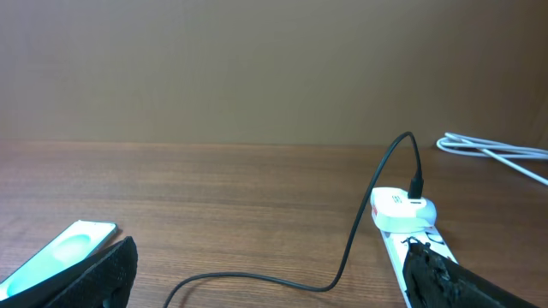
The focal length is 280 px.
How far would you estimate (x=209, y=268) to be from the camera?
1.056 feet

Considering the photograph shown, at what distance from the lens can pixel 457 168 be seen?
0.530 metres

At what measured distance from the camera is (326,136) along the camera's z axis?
0.634 m

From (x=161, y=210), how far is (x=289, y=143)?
1.073 ft

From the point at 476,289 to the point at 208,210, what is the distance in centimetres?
39.1

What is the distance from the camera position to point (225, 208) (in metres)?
0.427

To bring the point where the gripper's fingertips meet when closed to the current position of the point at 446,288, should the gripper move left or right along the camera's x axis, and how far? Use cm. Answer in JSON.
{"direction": "right", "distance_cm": 4.7}

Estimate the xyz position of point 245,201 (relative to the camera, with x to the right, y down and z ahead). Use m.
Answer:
(-0.041, 0.077, 0.443)

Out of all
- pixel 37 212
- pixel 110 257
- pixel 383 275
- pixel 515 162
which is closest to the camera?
pixel 110 257

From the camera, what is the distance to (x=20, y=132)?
685 mm

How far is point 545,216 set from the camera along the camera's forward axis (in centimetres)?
40.0

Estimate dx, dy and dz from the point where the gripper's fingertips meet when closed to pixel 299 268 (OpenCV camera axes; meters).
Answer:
(0.033, 0.098, 0.225)

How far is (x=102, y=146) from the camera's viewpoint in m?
0.649

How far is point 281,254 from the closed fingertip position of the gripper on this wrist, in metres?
0.261

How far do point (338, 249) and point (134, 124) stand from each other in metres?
0.543

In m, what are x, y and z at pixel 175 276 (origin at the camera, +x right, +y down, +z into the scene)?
(-0.107, 0.139, 0.311)

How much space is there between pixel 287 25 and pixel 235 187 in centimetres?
32.8

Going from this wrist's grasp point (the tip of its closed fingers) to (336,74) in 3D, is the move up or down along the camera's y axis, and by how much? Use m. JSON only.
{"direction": "up", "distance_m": 0.199}

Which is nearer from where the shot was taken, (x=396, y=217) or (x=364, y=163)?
(x=396, y=217)

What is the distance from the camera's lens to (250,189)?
0.474 metres

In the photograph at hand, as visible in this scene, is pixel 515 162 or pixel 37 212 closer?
pixel 37 212

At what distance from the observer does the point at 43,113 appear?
2.160 ft

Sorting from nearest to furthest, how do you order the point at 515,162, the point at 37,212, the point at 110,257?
1. the point at 110,257
2. the point at 37,212
3. the point at 515,162

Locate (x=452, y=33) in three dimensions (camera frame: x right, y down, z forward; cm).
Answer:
(34.7, -22.9, 52.6)

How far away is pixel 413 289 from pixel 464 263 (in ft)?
1.007

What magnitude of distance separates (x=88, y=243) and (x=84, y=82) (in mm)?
427

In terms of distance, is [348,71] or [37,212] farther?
[348,71]
